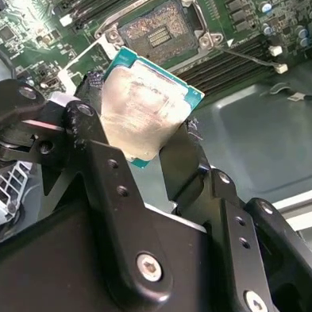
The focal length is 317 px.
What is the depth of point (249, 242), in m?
0.087
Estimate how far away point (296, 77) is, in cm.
29.3
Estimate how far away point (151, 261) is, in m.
0.064
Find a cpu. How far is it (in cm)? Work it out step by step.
Position in the image: (143, 106)
Endpoints: (104, 74), (173, 133)
Apparent size = √((173 - 104)² + (133 - 74)²) = 91 px
True size ≈ 4.3 cm
Distance = focal length × true size / apparent size = 317 × 4.3 / 91 = 15.0 cm
